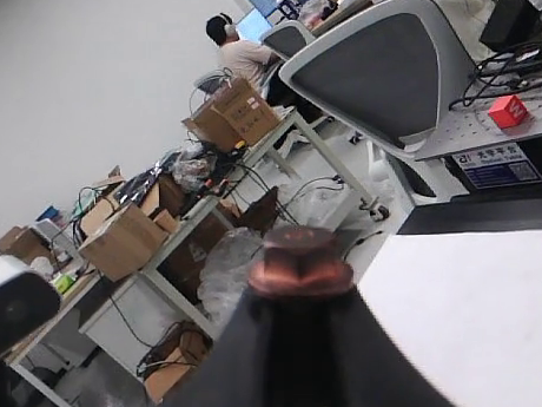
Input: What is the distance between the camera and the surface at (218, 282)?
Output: 3.02 meters
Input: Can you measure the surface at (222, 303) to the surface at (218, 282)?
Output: 0.11 meters
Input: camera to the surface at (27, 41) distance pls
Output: 4.46 meters
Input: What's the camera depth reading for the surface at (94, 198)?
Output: 3.60 meters
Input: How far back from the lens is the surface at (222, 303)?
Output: 2.97 meters
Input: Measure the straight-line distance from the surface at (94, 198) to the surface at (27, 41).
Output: 1.67 meters
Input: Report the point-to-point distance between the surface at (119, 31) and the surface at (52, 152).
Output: 1.11 meters
